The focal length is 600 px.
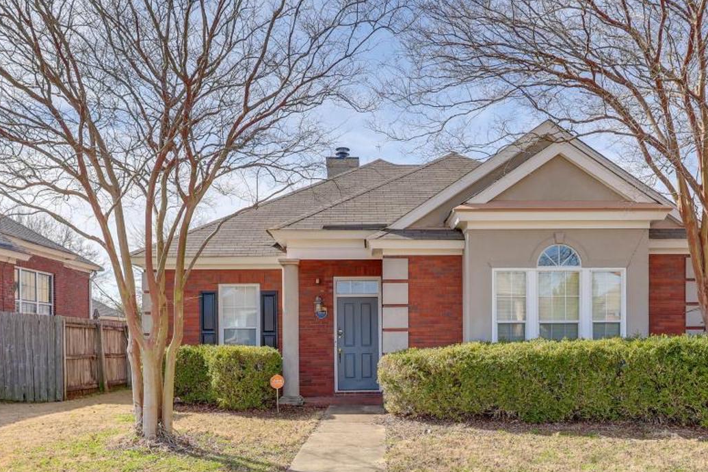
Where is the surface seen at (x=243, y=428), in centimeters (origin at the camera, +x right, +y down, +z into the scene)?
(-168, 300, 919)

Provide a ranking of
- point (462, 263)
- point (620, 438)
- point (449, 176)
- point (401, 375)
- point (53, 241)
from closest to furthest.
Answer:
point (620, 438)
point (401, 375)
point (462, 263)
point (449, 176)
point (53, 241)

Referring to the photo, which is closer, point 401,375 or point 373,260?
point 401,375

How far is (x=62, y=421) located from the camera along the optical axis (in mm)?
9829

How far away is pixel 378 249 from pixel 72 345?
7.52 meters

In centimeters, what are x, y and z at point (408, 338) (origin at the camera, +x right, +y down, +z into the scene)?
(109, 203, 1150)

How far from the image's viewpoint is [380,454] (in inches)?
292

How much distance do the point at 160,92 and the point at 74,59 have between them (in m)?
1.06

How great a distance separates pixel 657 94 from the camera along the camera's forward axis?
1055cm

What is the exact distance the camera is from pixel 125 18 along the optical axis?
8.35 m

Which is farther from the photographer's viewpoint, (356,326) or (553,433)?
(356,326)

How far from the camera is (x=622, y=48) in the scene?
10.5m

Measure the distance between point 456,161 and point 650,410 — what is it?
26.9ft

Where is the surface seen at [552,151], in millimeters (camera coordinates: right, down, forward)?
(3774, -1559, 11326)

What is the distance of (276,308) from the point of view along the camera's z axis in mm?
14022

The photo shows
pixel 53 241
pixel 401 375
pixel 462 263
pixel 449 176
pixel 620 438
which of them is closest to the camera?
pixel 620 438

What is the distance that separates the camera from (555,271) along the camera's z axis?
1087cm

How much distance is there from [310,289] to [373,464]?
6.40 m

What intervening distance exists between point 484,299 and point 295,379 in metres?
4.14

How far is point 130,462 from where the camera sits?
273 inches

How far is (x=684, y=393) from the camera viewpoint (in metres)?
8.51

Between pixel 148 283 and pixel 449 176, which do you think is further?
pixel 449 176

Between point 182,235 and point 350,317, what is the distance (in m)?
5.31
